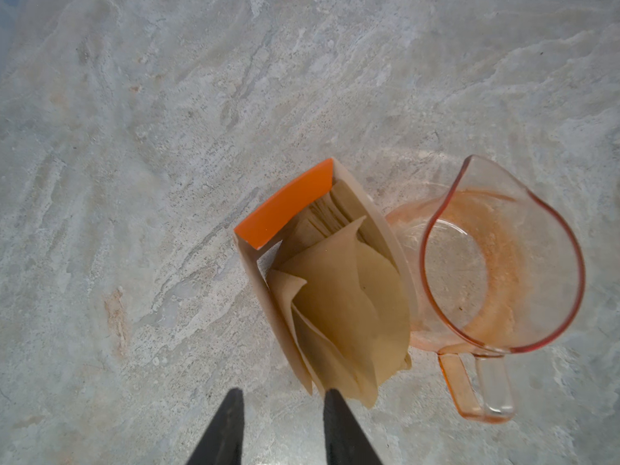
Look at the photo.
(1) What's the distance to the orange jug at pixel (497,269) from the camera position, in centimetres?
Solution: Estimated at 22.7cm.
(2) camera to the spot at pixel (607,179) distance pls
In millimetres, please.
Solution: Maybe 239mm.
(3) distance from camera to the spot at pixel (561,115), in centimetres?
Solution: It's 24.9cm away.
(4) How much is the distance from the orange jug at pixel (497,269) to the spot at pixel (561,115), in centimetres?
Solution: Just about 13.2cm.
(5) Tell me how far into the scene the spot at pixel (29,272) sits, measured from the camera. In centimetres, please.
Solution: 23.3cm from the camera.
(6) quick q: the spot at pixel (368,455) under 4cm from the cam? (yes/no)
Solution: No.
